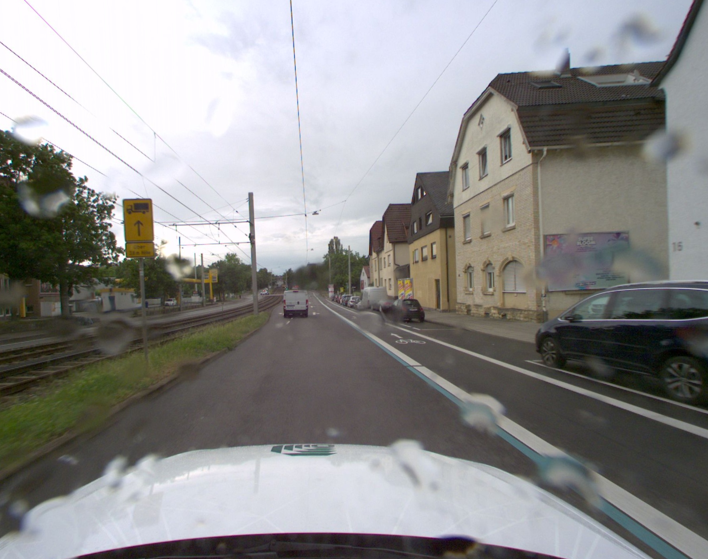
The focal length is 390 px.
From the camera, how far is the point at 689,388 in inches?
240

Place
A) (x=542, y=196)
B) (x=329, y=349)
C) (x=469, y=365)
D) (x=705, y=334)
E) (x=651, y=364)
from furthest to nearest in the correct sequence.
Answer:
1. (x=542, y=196)
2. (x=329, y=349)
3. (x=469, y=365)
4. (x=651, y=364)
5. (x=705, y=334)

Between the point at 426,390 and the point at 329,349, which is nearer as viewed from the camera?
the point at 426,390

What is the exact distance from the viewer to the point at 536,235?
19.1 metres

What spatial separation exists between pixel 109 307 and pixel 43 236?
30900 millimetres

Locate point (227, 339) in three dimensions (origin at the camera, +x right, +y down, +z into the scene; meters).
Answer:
(-4.42, 2.05, 12.77)

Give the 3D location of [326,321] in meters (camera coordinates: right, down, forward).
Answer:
(-2.04, 2.82, 26.10)

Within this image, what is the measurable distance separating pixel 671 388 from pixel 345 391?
15.3 feet

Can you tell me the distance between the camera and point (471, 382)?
724 cm

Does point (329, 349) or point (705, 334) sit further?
point (329, 349)

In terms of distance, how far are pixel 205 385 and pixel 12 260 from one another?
2764 centimetres

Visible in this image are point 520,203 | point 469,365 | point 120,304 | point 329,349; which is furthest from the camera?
point 120,304

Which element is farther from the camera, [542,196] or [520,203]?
[520,203]

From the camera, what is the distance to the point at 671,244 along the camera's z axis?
482 inches

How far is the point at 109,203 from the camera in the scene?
742 cm

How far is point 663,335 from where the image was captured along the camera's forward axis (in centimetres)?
649

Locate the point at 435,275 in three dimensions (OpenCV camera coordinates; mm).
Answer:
(6503, -236, 33928)

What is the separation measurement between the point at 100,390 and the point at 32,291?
167 feet

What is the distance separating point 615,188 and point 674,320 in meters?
15.5

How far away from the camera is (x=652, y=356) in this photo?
6629mm

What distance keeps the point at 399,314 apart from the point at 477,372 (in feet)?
57.3

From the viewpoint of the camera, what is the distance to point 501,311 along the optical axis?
22313 millimetres

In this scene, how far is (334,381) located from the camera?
7.19 metres
